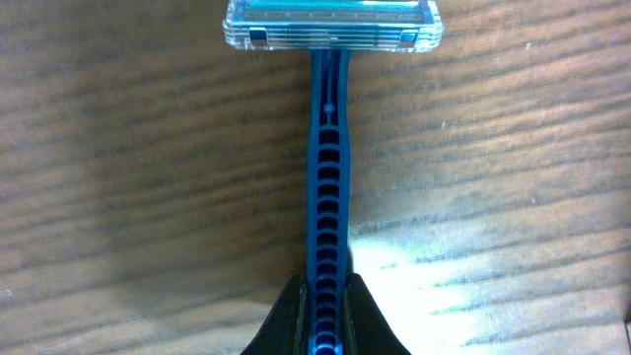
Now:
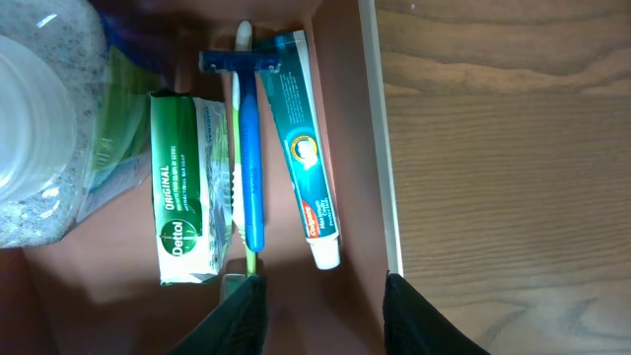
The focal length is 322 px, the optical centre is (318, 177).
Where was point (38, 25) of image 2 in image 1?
out of view
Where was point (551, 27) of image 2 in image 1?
out of view
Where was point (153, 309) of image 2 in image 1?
out of view
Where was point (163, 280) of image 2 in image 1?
out of view
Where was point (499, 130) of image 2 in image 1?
out of view
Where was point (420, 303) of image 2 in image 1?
on the gripper
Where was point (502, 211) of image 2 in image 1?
out of view
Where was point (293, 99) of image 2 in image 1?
out of view
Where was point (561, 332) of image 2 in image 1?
out of view
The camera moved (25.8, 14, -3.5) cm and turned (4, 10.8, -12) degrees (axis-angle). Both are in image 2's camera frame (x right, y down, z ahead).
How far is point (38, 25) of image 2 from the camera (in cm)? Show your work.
Match in image 1: out of view, so can't triangulate
Depth ≈ 8.1 cm
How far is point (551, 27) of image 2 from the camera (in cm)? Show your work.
Match in image 1: out of view, so can't triangulate
Depth ≈ 22.9 cm
